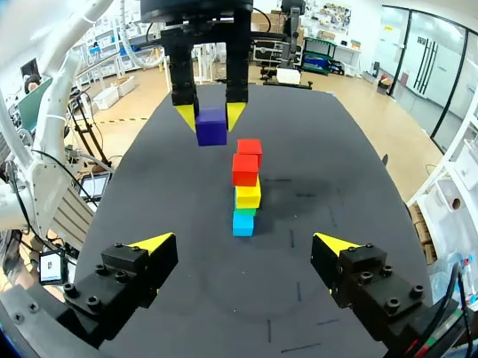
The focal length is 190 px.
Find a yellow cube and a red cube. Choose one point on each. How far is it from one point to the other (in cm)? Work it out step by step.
Yellow cube: pixel (248, 196), depth ≈ 23.5 cm
Red cube: pixel (243, 168), depth ≈ 22.6 cm
Offset in the image plane ≈ 3.6 cm
Depth offset = 23.5 − 22.6 = 0.9 cm
Straight-line distance = √(offset in the image plane² + depth offset²) = √(3.6² + 0.9²) = 3.7 cm
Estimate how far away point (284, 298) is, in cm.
21.8
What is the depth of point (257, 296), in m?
0.220
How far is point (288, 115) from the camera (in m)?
0.549
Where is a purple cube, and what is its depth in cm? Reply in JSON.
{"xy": [211, 123], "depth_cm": 17.6}
